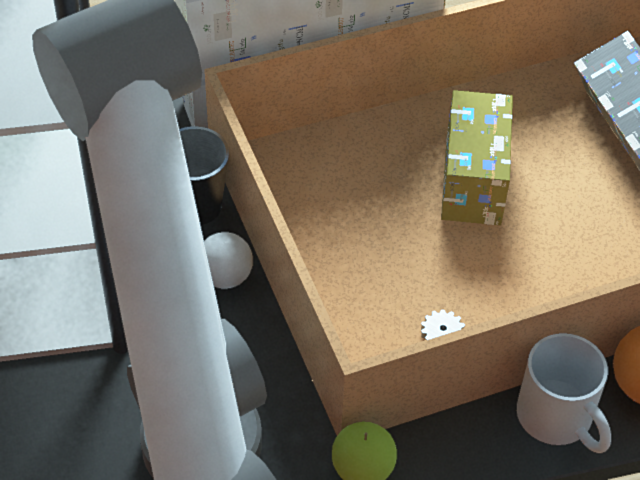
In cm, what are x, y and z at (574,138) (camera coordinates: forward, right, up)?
(157.2, 28.5, 11.4)

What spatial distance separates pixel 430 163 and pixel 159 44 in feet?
1.990

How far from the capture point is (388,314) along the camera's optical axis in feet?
4.655

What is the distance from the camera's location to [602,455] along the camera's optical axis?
4.356ft

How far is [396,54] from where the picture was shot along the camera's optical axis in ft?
5.053

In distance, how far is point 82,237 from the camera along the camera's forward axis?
1261mm

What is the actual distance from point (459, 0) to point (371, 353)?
1.454m

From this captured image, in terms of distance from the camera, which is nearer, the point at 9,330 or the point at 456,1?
the point at 9,330

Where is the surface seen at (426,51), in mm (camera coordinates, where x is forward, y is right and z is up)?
(1555, 118, 209)

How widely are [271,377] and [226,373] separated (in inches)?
16.09

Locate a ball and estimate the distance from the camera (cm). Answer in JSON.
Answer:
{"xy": [228, 259], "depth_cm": 139.7}

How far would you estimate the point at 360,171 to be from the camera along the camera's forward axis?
60.44 inches

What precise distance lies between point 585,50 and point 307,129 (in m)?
0.353

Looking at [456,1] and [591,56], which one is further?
[456,1]

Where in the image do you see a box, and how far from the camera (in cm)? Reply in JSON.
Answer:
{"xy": [477, 158], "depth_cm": 145.1}

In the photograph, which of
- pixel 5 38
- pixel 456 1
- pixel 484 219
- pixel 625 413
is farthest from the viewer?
pixel 456 1

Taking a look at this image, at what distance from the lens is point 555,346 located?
4.351 feet

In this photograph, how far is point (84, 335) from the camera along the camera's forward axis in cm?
138.8

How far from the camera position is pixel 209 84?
145.9 centimetres
